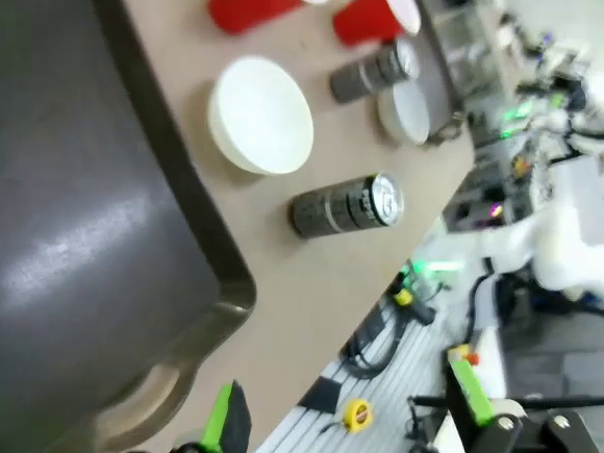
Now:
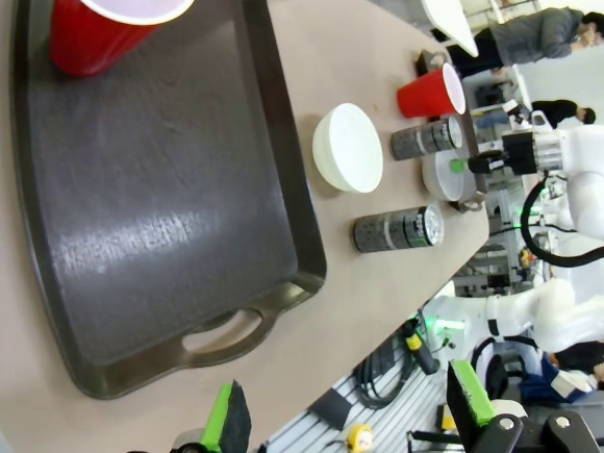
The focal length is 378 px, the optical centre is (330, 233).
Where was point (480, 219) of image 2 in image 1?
[461, 147]
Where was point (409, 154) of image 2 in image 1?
[356, 95]
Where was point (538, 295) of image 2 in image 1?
[537, 225]
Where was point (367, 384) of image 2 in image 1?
[355, 357]
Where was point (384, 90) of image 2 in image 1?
[313, 19]
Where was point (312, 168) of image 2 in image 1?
[218, 153]
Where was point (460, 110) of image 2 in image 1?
[413, 29]
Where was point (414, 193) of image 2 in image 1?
[372, 139]
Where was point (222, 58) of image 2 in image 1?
[61, 55]
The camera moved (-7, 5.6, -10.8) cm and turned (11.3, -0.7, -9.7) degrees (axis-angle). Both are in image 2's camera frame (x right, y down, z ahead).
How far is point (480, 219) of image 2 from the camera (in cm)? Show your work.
Same point in image 1: (461, 147)
Lens distortion: too large to triangulate
Depth by eye ≈ 105.9 cm
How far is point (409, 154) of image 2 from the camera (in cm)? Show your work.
Same point in image 1: (356, 95)
Lens distortion: too large to triangulate
Depth by eye ≈ 62.5 cm
